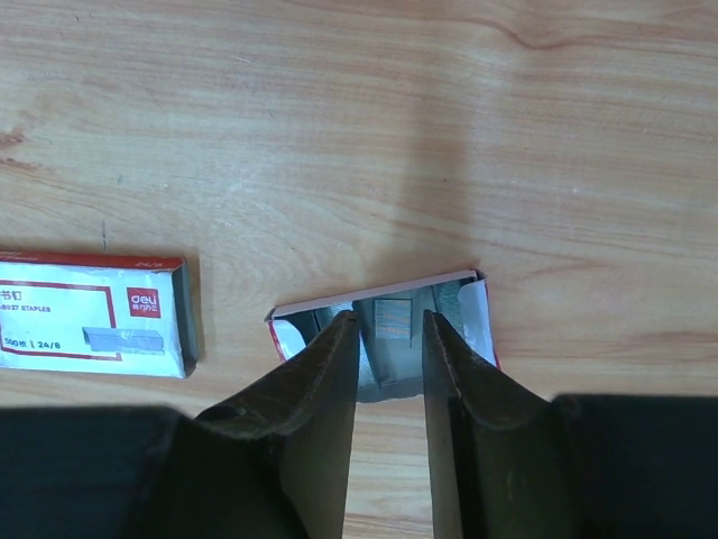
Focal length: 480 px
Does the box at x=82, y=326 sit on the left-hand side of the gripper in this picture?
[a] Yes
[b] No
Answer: [a]
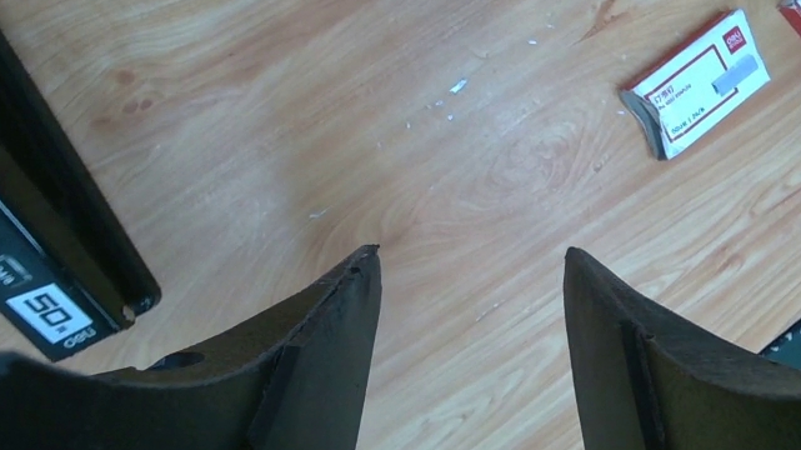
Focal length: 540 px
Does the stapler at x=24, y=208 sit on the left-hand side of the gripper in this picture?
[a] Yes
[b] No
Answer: [a]
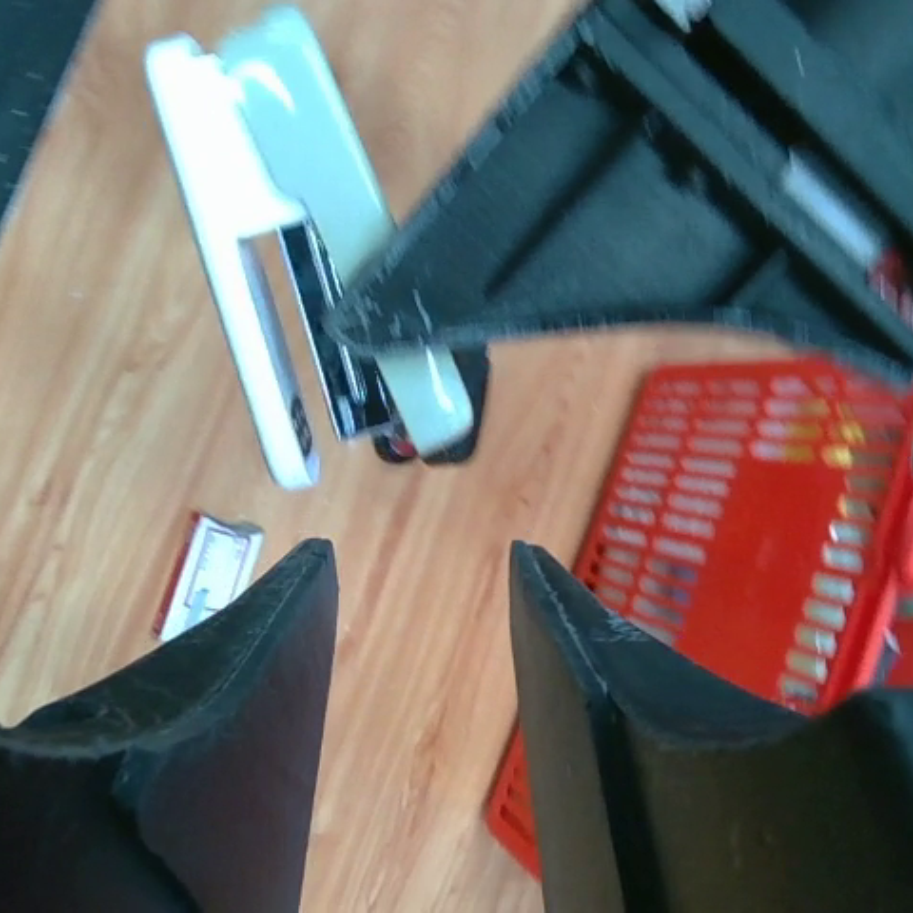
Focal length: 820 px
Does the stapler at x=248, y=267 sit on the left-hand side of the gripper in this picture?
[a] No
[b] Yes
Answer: [b]
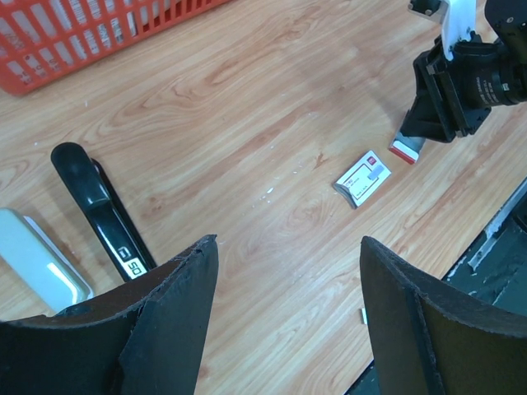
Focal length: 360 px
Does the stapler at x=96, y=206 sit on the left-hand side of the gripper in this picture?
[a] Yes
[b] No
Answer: [a]
